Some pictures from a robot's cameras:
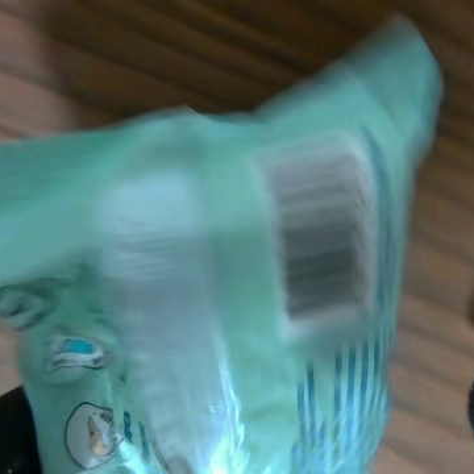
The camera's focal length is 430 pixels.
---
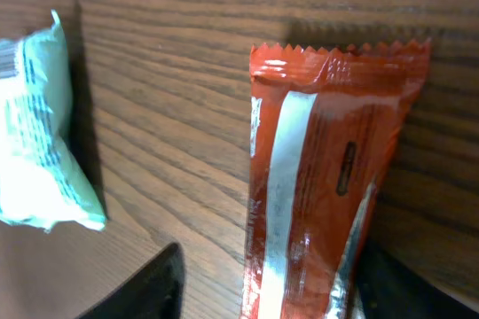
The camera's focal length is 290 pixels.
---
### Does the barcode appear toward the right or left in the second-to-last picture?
right

